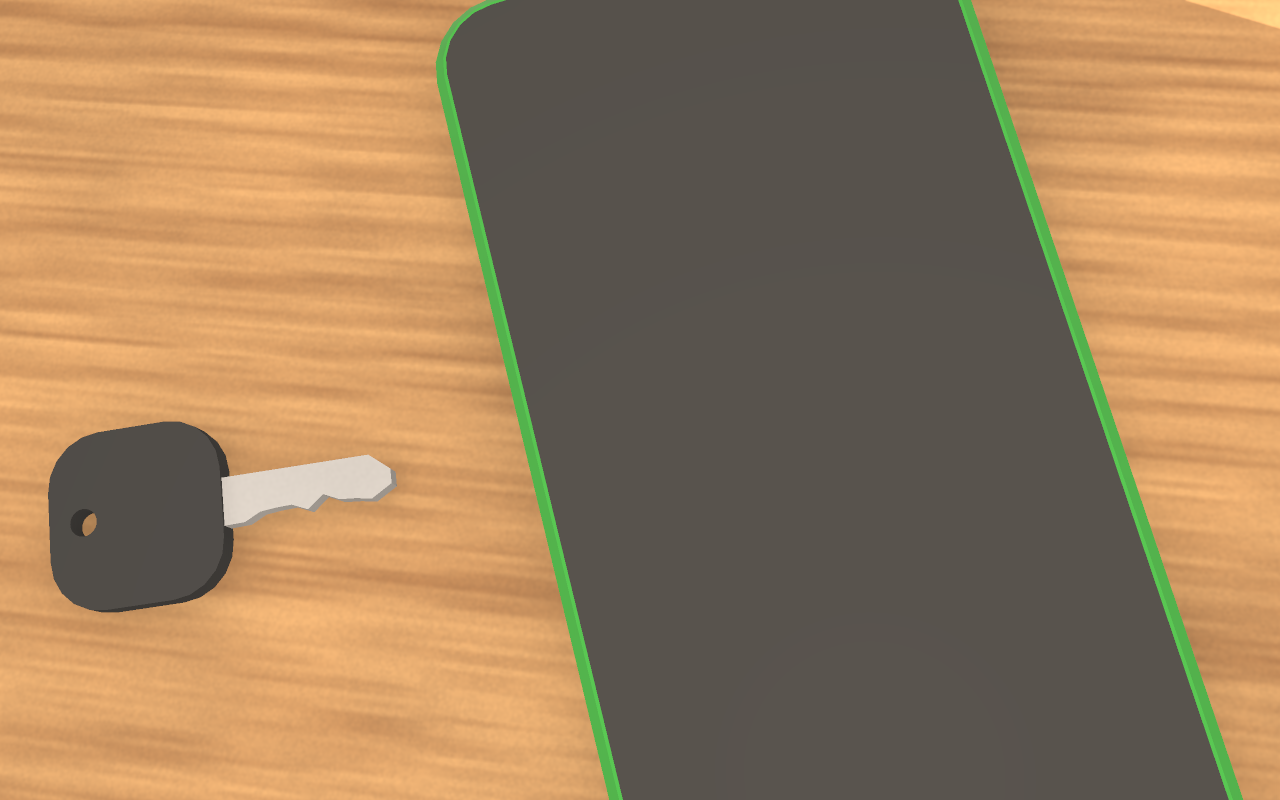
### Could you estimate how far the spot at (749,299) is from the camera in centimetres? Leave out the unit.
21.7

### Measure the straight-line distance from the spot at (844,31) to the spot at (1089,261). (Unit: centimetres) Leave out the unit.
4.7

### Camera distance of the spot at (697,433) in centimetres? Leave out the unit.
21.4

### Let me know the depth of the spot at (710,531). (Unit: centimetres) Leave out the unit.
21.1

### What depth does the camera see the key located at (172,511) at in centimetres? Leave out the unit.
22.7

